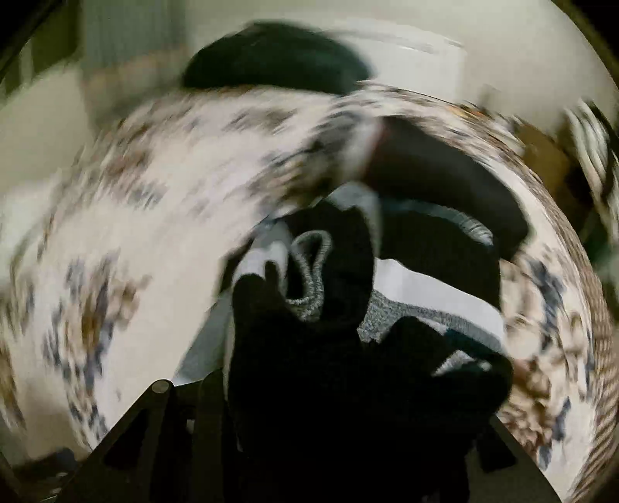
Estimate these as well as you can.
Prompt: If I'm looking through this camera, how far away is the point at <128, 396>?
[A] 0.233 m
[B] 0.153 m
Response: B

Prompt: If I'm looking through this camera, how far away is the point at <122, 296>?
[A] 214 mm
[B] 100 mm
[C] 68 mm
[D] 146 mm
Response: A

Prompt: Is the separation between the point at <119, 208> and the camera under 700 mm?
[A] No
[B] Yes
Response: B

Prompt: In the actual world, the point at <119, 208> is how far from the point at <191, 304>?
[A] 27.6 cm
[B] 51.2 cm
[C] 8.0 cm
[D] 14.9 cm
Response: A

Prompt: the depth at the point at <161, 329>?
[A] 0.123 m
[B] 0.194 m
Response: B

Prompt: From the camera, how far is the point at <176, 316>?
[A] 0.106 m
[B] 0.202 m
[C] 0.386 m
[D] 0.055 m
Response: B

